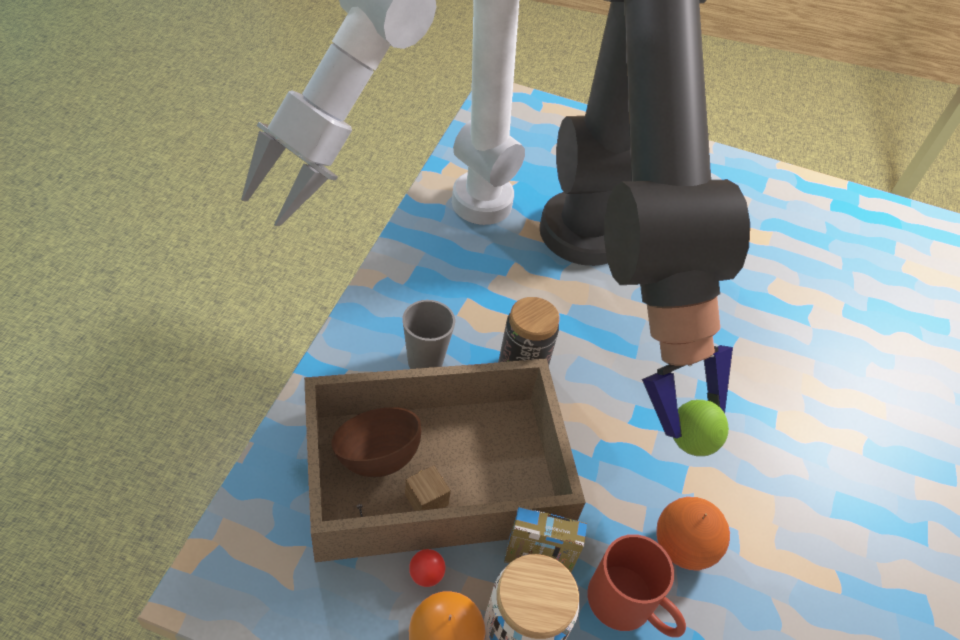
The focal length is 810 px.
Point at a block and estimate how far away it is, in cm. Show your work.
Position in the image: (427, 490)
Opposite edges: (409, 501), (445, 483)
Size in the image = sqrt((445 - 409)**2 + (501 - 483)**2) = 40 px
Physical size ~ 4.6 cm
Depth = focal length * physical size / size in the image = 810 * 4.6 / 40 = 93.1 cm
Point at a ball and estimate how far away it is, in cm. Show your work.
Position in the image: (427, 568)
Opposite edges: (414, 581), (440, 555)
Size in the image = sqrt((440 - 414)**2 + (581 - 555)**2) = 37 px
Physical size ~ 3.9 cm
Depth = focal length * physical size / size in the image = 810 * 3.9 / 37 = 85.4 cm
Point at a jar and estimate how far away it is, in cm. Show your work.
Position in the image: (530, 331)
Opposite edges: (525, 359), (538, 297)
Size in the image = sqrt((538 - 525)**2 + (359 - 297)**2) = 63 px
Physical size ~ 8.0 cm
Depth = focal length * physical size / size in the image = 810 * 8.0 / 63 = 102.9 cm
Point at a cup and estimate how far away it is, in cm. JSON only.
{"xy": [427, 326], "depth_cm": 107.6}
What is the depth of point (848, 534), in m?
0.99
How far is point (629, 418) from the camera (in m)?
1.07
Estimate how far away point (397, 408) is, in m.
1.00
